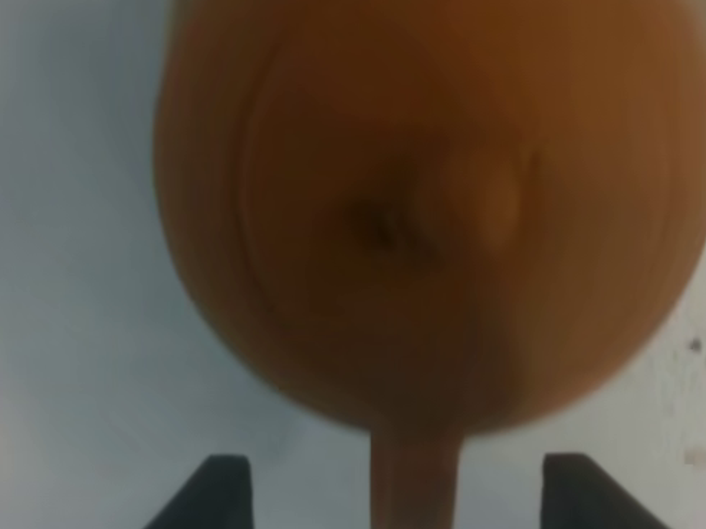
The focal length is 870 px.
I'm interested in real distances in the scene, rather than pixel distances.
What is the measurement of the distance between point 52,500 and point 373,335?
0.423ft

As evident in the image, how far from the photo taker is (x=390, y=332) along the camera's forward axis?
0.123 metres

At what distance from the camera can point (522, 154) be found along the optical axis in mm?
116

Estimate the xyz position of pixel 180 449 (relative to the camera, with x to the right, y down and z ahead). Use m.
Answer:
(-0.041, 0.044, 0.211)

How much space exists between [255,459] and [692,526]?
0.356 feet

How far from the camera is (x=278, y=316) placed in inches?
4.96

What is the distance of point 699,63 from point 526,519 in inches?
4.50

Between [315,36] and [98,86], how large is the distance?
0.259ft

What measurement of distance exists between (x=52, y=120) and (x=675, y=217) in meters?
0.125

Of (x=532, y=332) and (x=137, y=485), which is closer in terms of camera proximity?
(x=532, y=332)

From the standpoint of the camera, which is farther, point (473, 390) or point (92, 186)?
point (92, 186)

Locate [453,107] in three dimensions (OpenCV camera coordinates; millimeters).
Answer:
(13, -21, 115)

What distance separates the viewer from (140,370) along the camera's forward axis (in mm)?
204

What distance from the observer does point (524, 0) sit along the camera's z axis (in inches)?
4.63

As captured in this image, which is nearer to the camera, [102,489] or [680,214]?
[680,214]

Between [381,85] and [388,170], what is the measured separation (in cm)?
1.1

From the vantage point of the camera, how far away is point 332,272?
0.120 meters

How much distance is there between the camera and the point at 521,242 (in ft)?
0.389

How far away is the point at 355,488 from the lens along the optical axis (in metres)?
0.214

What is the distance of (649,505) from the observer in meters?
0.214

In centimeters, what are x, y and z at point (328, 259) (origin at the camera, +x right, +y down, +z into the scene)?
(-0.3, -0.1, 12.0)
